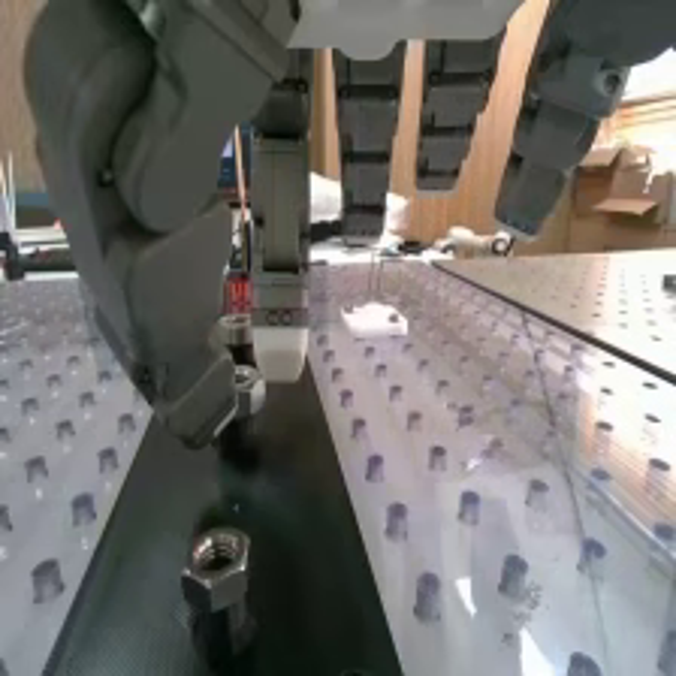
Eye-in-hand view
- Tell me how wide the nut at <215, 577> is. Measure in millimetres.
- roughly 12 millimetres
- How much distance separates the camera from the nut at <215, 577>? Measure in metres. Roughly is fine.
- Close to 0.08 metres.
